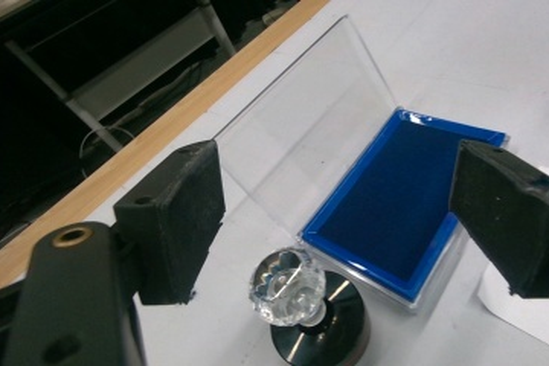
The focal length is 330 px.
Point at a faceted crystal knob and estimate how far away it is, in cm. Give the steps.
Pixel: (287, 279)
Edges: (286, 247), (286, 325)
Size in pixels = 325 − 247 = 78 px
Real size ≈ 3.2 cm
Distance from the camera = focal length × real size / size in pixels = 330 × 3.2 / 78 = 13.5 cm
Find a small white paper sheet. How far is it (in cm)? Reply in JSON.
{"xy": [534, 316], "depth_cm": 16.6}
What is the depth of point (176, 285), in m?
0.077
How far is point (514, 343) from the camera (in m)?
0.162
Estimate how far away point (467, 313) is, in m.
0.176
